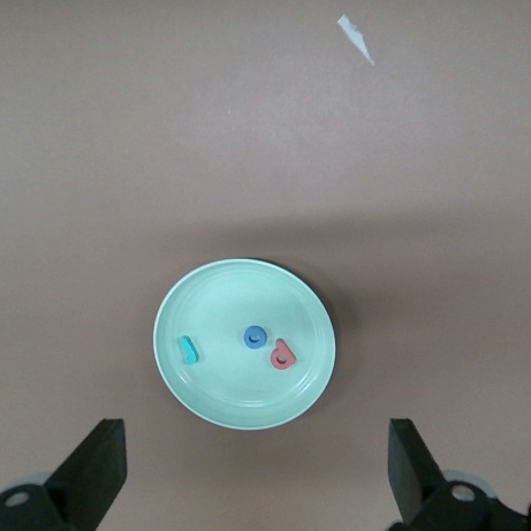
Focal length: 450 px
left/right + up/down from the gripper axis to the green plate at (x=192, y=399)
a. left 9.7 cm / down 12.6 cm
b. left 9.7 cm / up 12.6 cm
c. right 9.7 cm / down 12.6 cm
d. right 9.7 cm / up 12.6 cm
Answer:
a
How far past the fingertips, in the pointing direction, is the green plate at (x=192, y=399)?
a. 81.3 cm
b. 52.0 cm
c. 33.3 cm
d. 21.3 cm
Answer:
c
